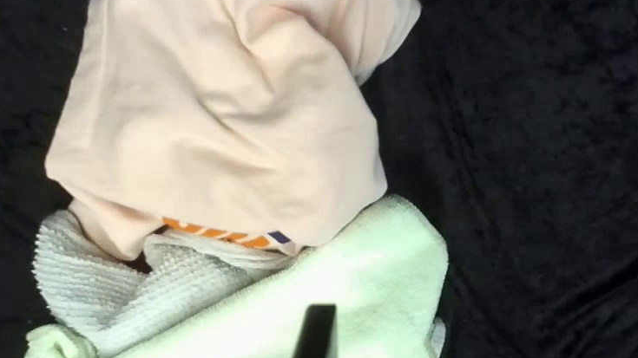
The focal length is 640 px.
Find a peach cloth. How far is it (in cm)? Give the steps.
Position in the image: (215, 133)
Endpoints: (73, 78), (376, 136)
Apparent size = √((376 - 73)² + (136 - 78)²) = 309 px
Physical size ≈ 17.2 cm
Depth = focal length · physical size / apparent size = 640 · 17.2 / 309 = 35.6 cm
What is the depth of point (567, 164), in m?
0.463
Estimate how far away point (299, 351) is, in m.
0.133
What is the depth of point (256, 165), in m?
0.348
